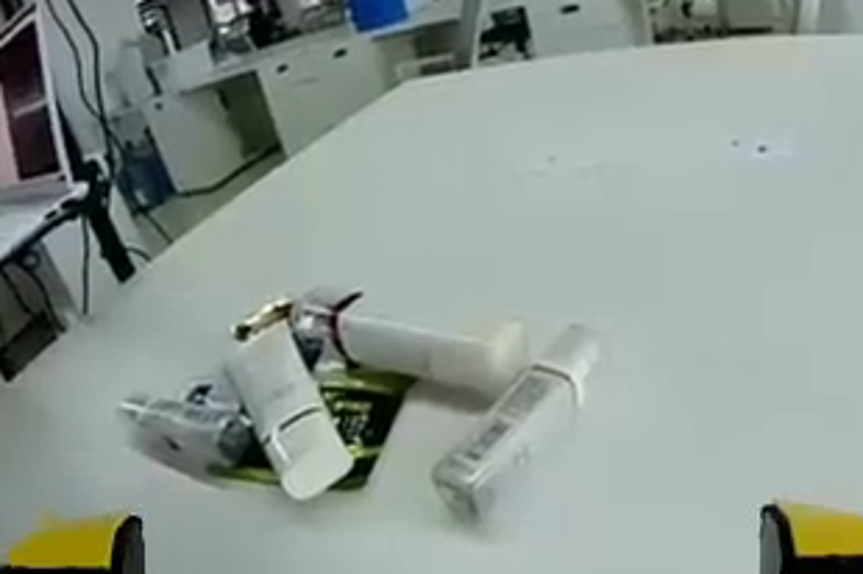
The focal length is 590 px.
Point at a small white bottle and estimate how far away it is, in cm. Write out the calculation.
Location: (541, 405)
Opposite edges: (500, 399), (550, 445)
Apparent span = sqrt((550 - 500)^2 + (445 - 399)^2) = 68 px
Real span ≈ 3.5 cm
Distance = focal length * real span / apparent span = 590 * 3.5 / 68 = 30.4 cm
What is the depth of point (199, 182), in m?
3.743
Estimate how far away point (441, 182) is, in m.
0.672
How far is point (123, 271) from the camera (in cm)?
84.2
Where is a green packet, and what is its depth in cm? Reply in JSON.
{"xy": [360, 397], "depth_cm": 36.6}
